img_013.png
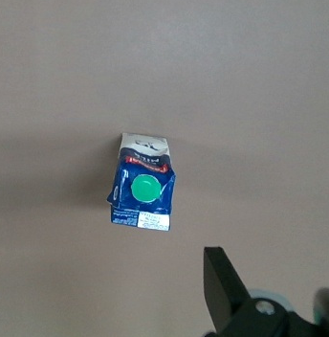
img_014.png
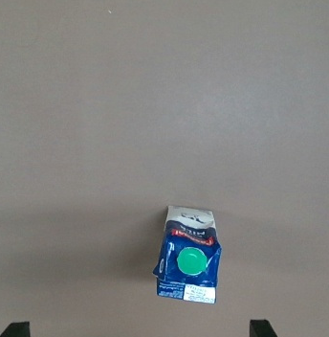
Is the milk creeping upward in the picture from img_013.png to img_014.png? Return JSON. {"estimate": "no"}
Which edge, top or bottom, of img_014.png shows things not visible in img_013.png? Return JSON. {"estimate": "top"}
